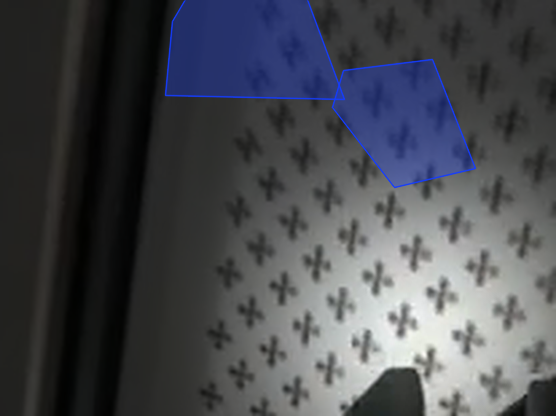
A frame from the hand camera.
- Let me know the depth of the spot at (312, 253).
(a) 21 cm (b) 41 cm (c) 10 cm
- a
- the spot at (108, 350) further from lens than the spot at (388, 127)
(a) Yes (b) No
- a
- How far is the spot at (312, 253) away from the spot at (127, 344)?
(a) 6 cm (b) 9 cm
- a
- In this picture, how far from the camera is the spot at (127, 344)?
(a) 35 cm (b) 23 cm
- b
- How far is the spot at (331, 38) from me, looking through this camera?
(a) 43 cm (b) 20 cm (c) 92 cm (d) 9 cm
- b
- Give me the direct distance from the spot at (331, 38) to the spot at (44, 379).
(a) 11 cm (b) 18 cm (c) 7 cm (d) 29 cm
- a
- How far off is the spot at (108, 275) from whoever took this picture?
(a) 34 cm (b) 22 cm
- b
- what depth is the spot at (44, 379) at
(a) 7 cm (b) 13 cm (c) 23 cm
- c
